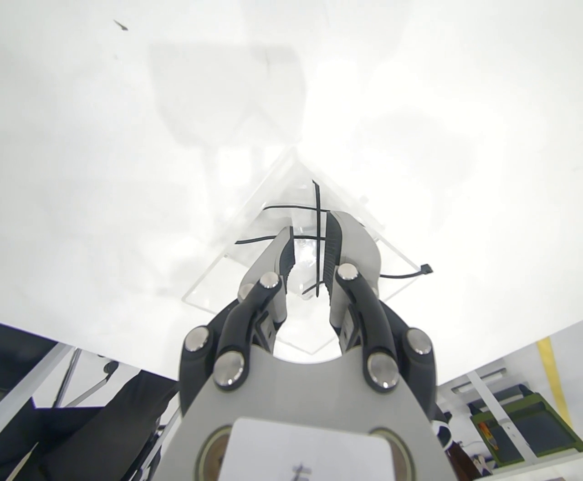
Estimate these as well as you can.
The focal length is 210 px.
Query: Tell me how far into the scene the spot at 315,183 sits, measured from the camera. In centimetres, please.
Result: About 12.6 centimetres.
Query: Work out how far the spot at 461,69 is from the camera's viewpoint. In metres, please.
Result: About 0.102 metres.
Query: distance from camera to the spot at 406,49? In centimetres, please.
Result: About 9.7 centimetres.
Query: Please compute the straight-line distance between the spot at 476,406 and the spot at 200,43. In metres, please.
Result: About 3.233 metres.
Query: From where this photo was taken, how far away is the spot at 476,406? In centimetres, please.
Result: About 204.1 centimetres.
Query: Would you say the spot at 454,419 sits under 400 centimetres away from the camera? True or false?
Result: True.
